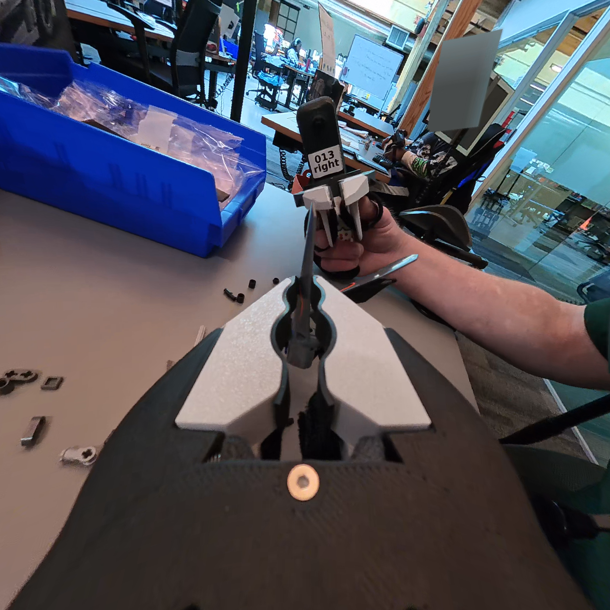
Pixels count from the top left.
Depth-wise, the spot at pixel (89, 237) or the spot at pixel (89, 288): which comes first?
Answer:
the spot at pixel (89, 288)
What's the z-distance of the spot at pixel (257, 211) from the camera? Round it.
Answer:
43 cm
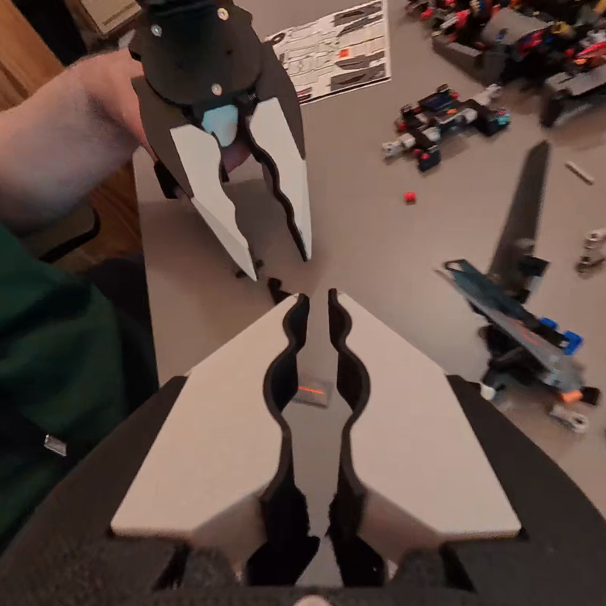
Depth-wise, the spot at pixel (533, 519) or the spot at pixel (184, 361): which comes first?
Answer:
the spot at pixel (533, 519)
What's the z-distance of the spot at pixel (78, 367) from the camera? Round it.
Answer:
28 cm
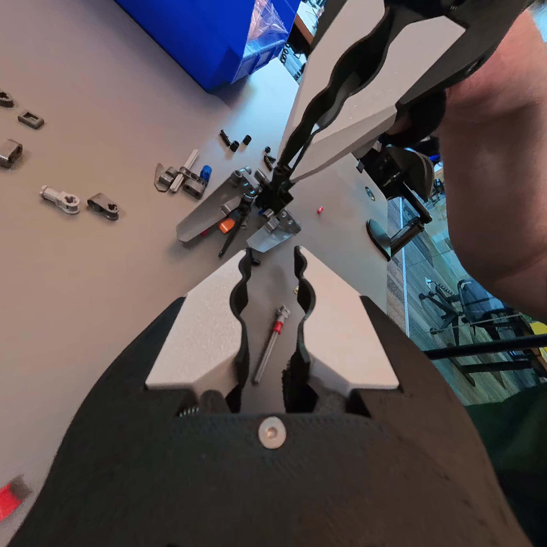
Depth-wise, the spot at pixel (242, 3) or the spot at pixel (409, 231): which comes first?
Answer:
the spot at pixel (242, 3)
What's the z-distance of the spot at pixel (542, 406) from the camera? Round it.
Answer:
21 cm
